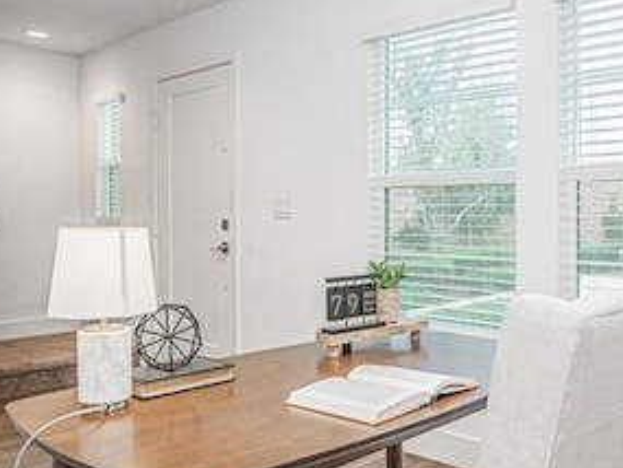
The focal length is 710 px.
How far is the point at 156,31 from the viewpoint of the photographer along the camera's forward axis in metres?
5.47

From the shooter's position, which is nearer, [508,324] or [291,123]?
[508,324]

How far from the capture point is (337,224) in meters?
3.83

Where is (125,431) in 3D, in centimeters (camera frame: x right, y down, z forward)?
(-35, 39, 151)

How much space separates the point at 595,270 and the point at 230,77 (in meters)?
2.81

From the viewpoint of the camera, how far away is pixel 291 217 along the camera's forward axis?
13.7 feet

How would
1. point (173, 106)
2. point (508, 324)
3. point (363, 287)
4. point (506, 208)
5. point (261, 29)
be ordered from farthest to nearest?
point (173, 106) > point (261, 29) > point (506, 208) > point (363, 287) > point (508, 324)

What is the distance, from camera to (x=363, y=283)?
2304mm

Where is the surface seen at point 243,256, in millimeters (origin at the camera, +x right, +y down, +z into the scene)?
(-389, 140, 4580)

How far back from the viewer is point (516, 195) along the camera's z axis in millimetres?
2906

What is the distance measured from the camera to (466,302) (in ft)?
10.5

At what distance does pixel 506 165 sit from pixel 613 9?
78 cm

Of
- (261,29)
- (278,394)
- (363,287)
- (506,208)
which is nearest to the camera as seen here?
(278,394)

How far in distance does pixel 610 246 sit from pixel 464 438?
1.13 m

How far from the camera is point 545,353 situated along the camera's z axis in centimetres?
91

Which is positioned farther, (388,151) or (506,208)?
(388,151)

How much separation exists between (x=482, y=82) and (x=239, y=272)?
2127 mm

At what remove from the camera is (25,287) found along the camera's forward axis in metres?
6.28

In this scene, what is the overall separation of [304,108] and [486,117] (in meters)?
1.27

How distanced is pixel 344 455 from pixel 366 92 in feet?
8.40

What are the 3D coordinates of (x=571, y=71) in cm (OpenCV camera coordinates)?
(105, -66, 271)

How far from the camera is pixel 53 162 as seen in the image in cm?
649
